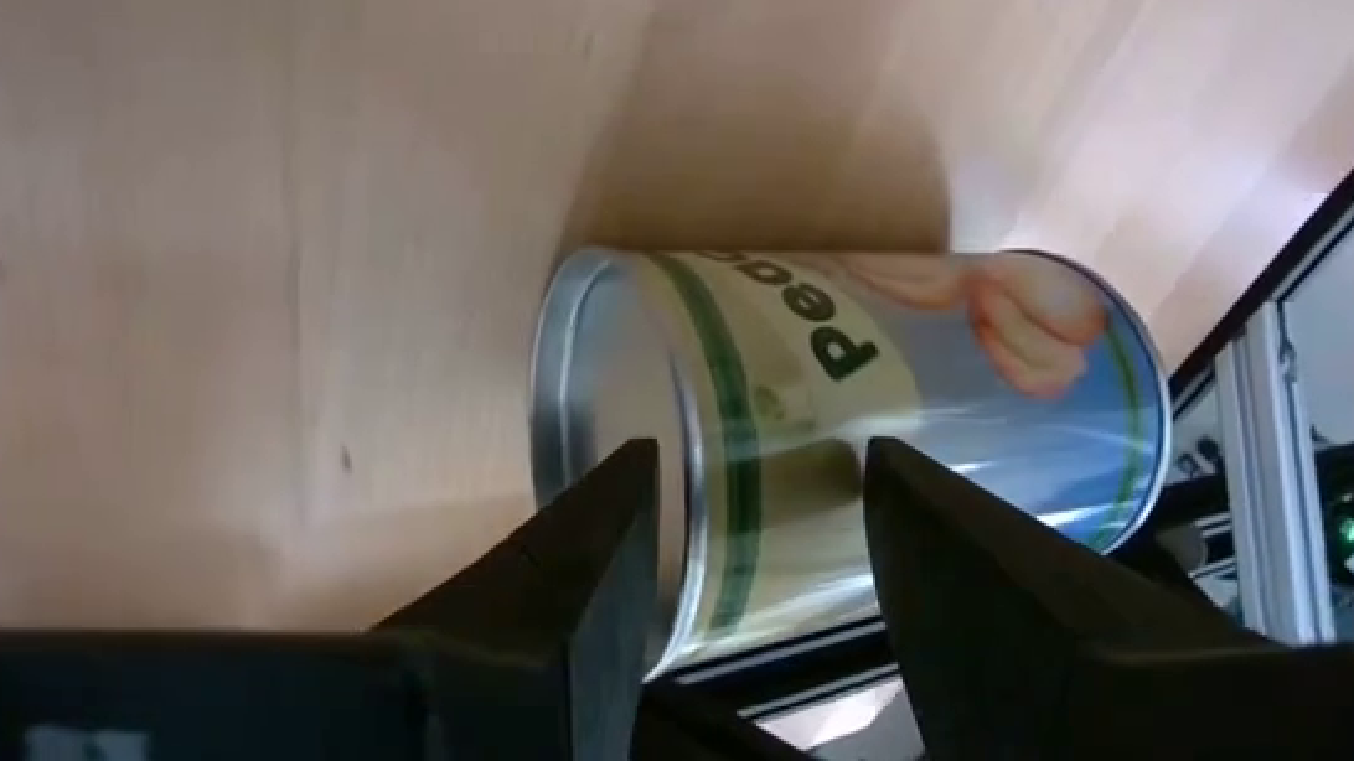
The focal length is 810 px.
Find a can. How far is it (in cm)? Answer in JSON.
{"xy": [757, 358], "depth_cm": 11.2}
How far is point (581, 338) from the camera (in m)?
0.140
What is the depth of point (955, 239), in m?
0.182
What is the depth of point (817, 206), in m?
0.157
